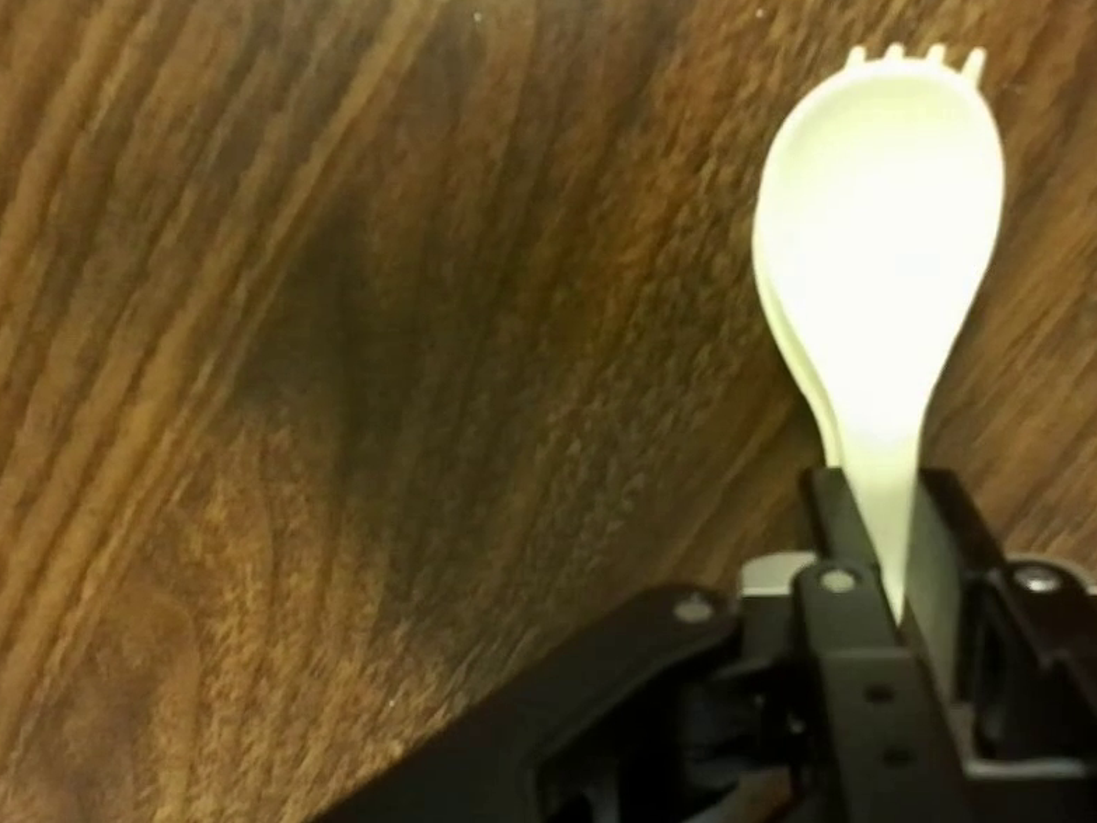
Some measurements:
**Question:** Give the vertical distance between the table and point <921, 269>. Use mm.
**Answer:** It's 19 millimeters up.

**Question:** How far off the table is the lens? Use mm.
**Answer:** It's 175 millimeters up.

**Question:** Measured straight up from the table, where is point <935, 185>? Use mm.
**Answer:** Its height is 18 millimeters.

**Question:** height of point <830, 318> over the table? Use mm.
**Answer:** It's 20 millimeters up.

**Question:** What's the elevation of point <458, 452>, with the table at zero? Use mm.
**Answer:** Its height is 0 millimeters.

